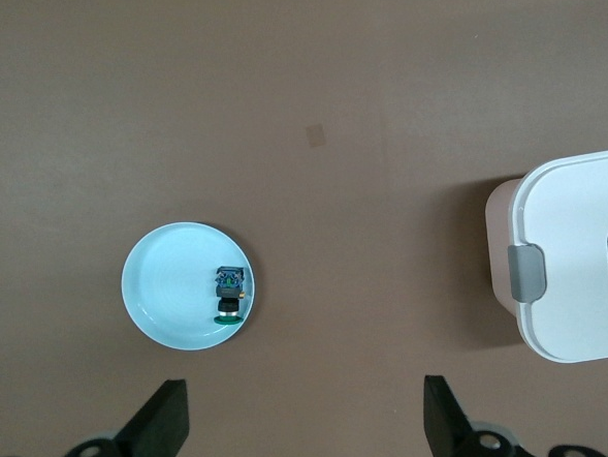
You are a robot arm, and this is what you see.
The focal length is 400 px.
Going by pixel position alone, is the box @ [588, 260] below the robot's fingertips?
No.
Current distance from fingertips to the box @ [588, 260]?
The gap is 413 mm.
